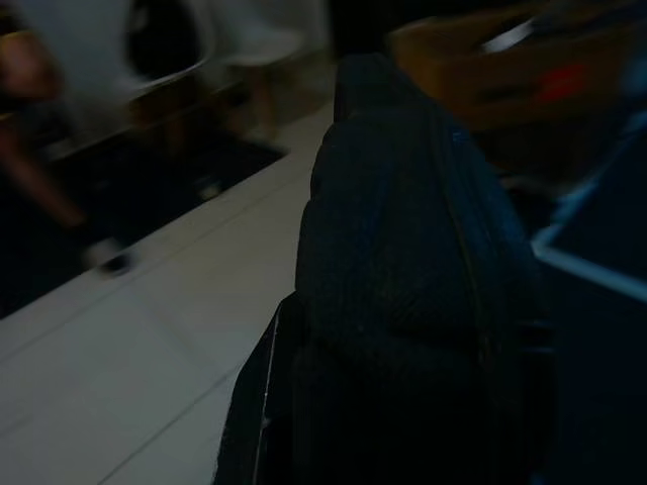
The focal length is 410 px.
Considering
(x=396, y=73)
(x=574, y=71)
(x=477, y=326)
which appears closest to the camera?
(x=477, y=326)

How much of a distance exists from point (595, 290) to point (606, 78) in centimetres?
47.0

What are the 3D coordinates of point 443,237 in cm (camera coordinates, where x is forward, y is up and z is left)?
(6.9, 0.0, -2.0)

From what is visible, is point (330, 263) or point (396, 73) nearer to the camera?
point (330, 263)

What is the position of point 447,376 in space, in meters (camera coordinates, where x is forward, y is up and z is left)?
(0.062, -0.021, -0.019)

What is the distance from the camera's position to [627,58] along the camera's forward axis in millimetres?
853

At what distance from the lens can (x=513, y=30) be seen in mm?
881

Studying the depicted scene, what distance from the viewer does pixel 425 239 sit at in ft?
0.23

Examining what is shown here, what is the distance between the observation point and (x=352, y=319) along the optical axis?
0.06 meters

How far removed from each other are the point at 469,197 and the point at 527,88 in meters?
0.93

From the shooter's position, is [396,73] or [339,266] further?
[396,73]

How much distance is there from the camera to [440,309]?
0.209ft

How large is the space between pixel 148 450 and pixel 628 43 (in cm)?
130.0

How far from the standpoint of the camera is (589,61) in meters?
0.84

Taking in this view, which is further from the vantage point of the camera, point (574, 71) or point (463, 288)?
point (574, 71)

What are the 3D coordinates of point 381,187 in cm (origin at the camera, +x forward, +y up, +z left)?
(8.2, 1.0, -1.1)

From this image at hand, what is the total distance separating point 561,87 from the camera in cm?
86.3

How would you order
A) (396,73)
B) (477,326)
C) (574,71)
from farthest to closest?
(574,71) > (396,73) > (477,326)

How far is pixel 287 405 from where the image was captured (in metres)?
0.06

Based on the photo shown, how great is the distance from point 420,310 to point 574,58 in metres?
0.99

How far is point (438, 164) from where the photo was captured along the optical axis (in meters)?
0.08

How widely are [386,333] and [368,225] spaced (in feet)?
0.07
